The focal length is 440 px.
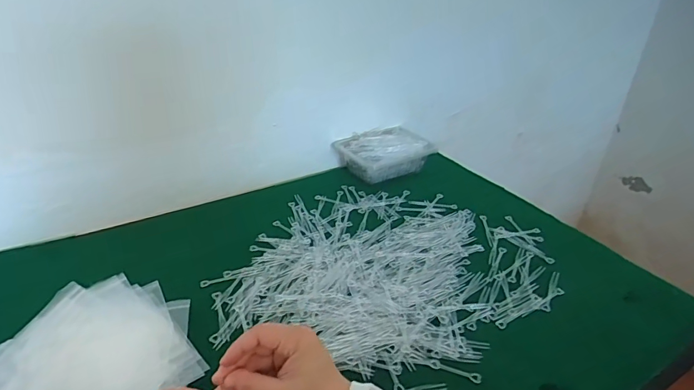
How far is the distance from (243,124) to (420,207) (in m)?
0.353

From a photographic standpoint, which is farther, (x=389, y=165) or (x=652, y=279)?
(x=389, y=165)

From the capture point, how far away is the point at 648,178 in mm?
1363

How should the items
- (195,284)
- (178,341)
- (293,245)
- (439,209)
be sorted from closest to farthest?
1. (178,341)
2. (195,284)
3. (293,245)
4. (439,209)

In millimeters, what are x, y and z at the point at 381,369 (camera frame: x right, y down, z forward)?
(38, 193, 485)

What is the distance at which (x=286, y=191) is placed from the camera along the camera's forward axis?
800 mm

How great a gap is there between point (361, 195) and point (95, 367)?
1.564 feet

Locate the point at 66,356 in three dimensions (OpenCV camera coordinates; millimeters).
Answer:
(-303, 174, 472)

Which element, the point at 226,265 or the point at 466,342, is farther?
the point at 226,265

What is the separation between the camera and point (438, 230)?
2.312 feet

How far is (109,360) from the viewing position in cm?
47.2

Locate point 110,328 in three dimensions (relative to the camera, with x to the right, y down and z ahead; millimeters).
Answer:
(-270, 153, 500)

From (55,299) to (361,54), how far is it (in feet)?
2.120

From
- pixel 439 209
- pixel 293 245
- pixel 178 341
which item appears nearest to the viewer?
pixel 178 341

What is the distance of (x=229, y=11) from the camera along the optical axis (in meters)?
0.773

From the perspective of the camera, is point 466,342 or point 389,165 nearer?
point 466,342

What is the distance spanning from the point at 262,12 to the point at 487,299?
613 millimetres

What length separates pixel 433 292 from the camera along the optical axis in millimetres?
585

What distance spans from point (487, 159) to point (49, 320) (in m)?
1.317

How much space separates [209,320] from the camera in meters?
0.540

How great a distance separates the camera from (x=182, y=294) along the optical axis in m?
0.574

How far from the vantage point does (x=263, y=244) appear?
666 millimetres

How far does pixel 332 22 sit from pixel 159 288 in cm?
57.0
